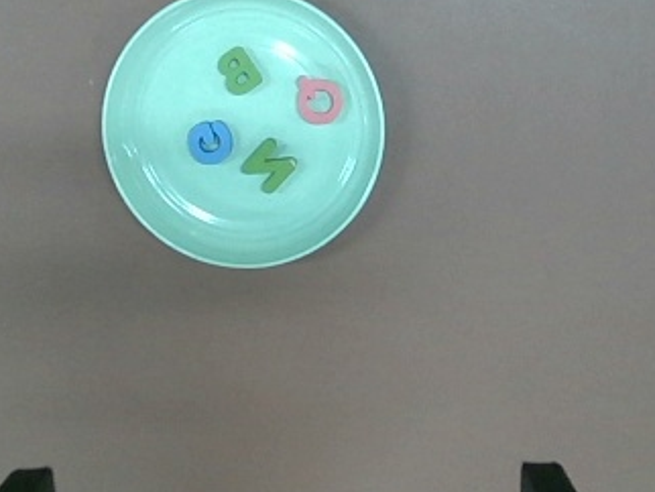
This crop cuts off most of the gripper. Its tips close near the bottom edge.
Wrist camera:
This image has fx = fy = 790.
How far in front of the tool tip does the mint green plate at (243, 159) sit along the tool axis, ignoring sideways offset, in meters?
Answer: 0.419 meters more.
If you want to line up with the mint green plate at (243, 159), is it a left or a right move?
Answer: Looks like left.
